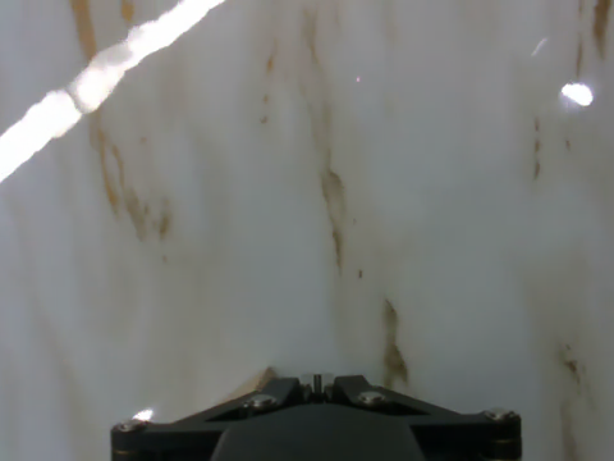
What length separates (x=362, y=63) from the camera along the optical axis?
10.85 inches

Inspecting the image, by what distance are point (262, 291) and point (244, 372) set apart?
0.040 m

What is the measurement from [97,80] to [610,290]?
10.44 inches

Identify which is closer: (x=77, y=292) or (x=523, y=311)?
(x=523, y=311)

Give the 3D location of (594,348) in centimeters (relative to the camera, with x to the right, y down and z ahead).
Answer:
(13.3, 5.5, 26.5)

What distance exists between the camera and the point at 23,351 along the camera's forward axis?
0.295 m

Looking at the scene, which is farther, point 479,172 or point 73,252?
point 73,252

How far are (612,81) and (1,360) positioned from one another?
324mm

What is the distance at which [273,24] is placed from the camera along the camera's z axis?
0.280 metres

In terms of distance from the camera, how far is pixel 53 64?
0.292 metres

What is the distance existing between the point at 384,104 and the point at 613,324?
0.147 meters

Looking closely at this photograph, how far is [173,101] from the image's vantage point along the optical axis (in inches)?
11.25

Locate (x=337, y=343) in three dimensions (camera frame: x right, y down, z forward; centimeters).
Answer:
(1.4, 5.4, 27.7)

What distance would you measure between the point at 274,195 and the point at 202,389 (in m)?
0.101

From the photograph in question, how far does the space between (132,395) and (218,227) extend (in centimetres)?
9.3

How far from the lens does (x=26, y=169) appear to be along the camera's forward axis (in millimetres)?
294

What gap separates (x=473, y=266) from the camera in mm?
270

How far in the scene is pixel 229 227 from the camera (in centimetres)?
28.3

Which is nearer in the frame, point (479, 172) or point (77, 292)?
point (479, 172)

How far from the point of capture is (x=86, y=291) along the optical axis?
29.1 centimetres

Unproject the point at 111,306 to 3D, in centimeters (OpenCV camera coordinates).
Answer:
(-9.6, 3.8, 29.0)
